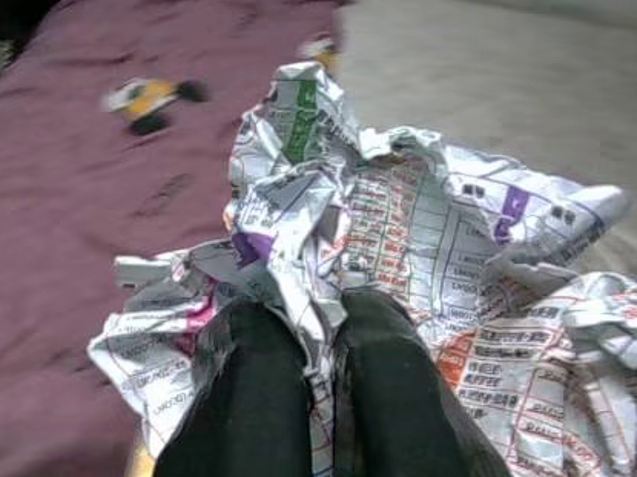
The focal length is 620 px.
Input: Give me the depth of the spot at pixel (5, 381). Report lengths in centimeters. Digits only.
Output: 39.5
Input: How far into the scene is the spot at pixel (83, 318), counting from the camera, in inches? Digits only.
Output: 18.6
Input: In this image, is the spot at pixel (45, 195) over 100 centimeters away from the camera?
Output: No.
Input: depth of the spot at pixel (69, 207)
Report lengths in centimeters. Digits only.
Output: 60.6
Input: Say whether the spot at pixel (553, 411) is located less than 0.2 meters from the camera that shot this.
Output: Yes.
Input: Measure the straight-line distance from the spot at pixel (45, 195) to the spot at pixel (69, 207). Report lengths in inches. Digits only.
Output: 1.3
